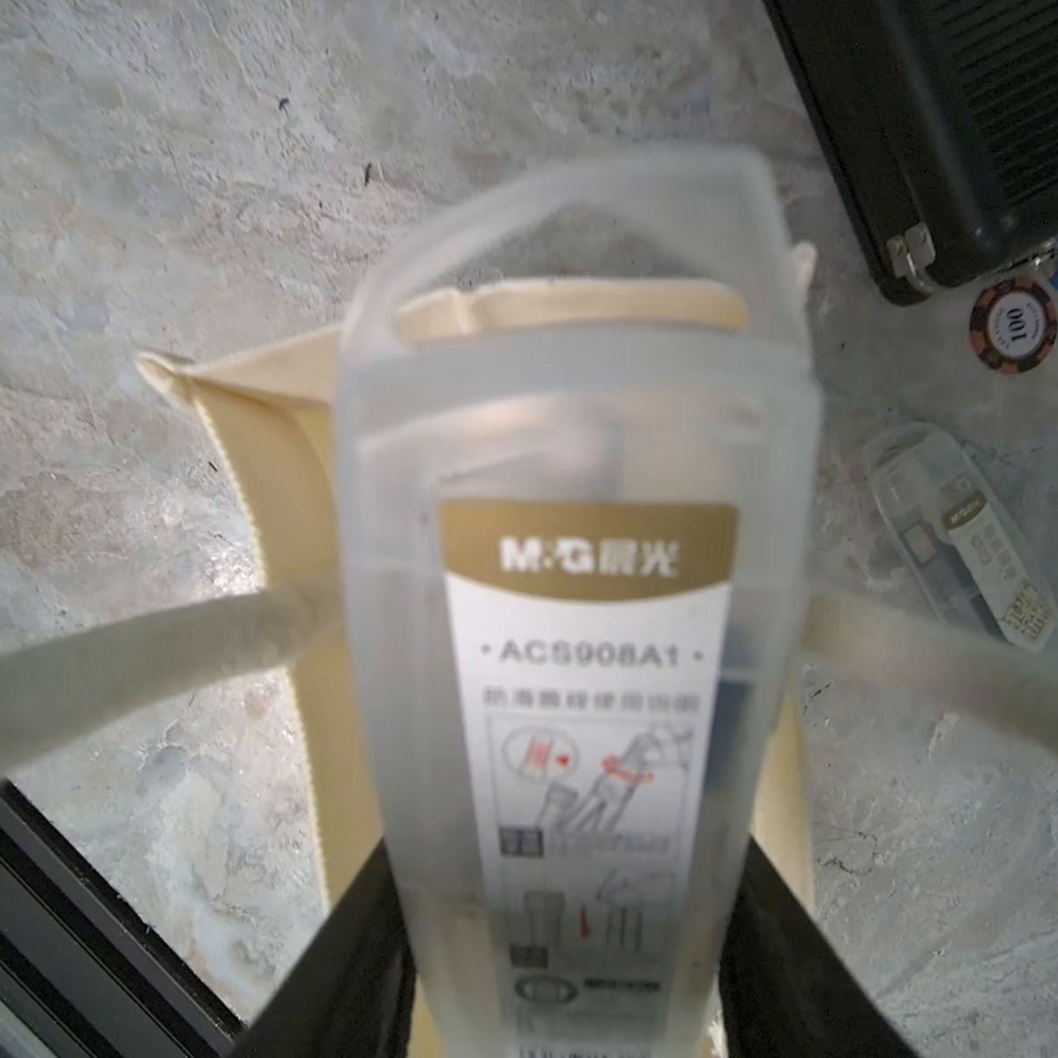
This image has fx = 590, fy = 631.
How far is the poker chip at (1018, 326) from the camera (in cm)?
28.5
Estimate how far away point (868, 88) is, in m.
0.218
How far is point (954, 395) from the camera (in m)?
0.277
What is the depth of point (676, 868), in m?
0.066
